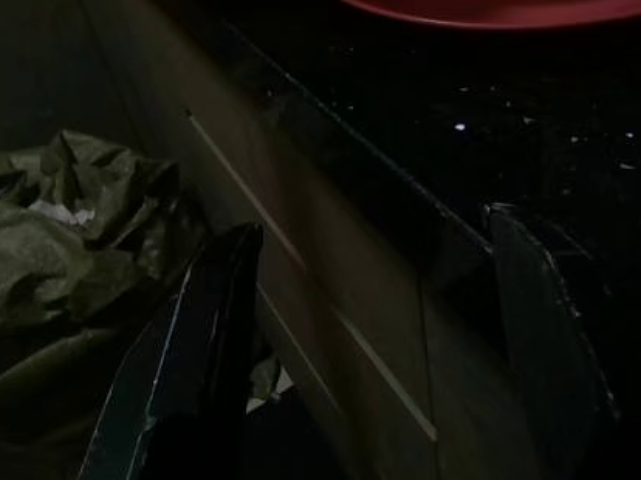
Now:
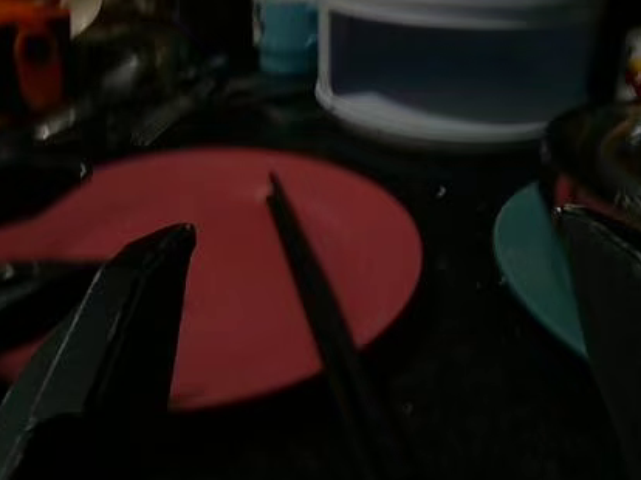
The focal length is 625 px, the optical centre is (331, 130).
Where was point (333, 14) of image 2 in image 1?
out of view
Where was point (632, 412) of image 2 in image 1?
on the gripper
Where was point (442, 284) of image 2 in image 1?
out of view
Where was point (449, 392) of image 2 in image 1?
out of view
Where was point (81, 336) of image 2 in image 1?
on the gripper
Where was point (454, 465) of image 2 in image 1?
out of view
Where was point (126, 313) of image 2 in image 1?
on the gripper
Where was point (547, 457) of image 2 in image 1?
out of view
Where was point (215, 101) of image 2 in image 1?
out of view
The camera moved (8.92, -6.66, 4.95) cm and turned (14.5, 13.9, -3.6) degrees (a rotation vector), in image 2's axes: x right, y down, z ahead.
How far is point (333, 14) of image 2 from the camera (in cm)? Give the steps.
Same point in image 1: out of view, so can't triangulate
Estimated depth ≈ 49.7 cm
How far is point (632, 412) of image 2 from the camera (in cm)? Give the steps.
Same point in image 1: it moves with the camera, so can't triangulate
Estimated depth ≈ 8.1 cm
